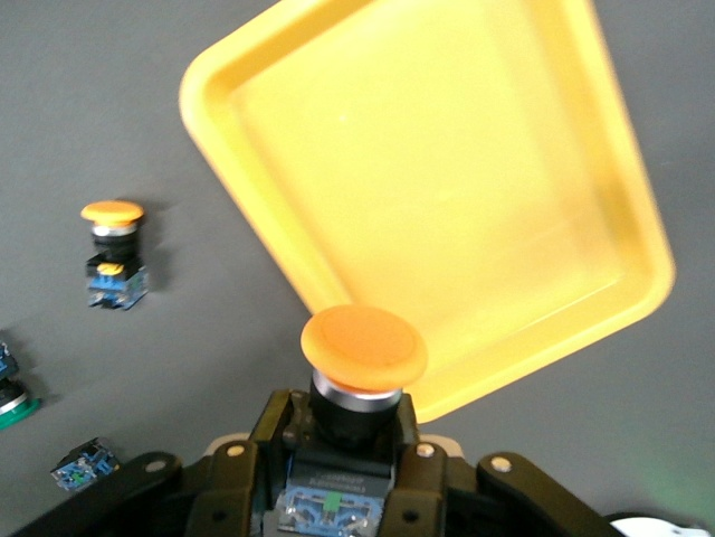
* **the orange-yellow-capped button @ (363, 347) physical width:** 1.5 inches
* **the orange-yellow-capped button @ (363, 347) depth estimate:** 5.2 inches
